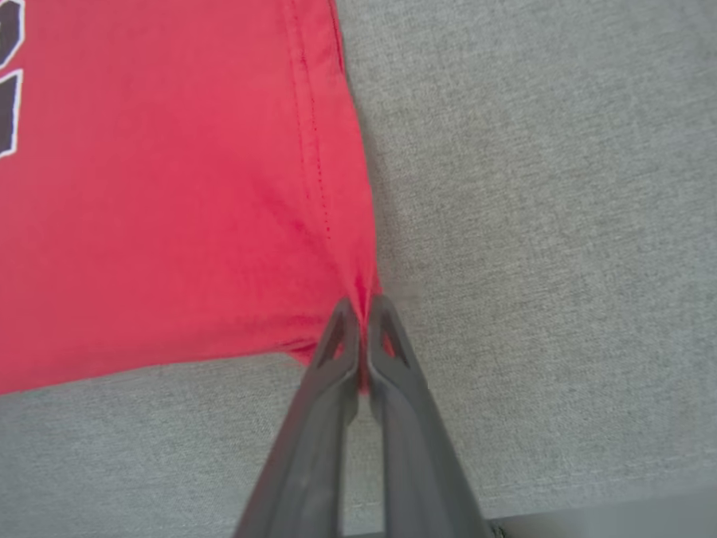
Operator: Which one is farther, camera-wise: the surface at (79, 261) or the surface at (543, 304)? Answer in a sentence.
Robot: The surface at (79, 261) is the more distant one.
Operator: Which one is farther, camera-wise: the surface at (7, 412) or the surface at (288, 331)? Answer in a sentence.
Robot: The surface at (7, 412) is the more distant one.
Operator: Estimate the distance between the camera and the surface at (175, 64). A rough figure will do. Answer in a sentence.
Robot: That's 16 centimeters.
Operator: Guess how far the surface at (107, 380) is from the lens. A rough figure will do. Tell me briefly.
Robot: 16 centimeters.
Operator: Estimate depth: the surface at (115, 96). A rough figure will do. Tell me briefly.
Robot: Maybe 17 centimeters.
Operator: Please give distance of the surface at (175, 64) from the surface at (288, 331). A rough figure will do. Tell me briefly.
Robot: Close to 12 centimeters.
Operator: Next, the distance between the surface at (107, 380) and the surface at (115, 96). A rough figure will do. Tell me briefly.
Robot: 12 centimeters
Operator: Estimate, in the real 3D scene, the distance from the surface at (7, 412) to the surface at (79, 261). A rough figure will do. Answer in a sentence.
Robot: I get 8 centimeters.
